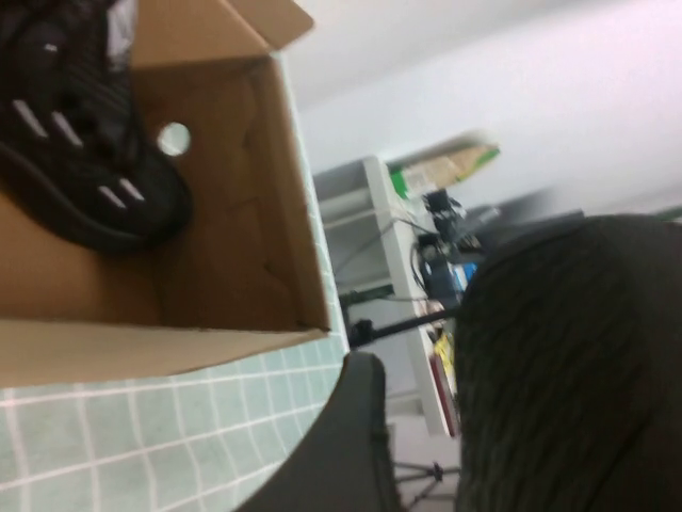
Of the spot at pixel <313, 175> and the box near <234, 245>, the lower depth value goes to the box near <234, 245>.
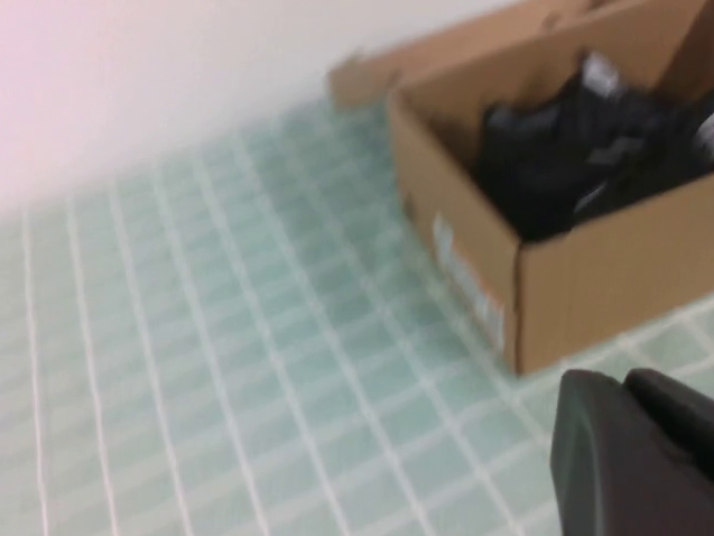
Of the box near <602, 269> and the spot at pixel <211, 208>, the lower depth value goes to the box near <602, 269>.
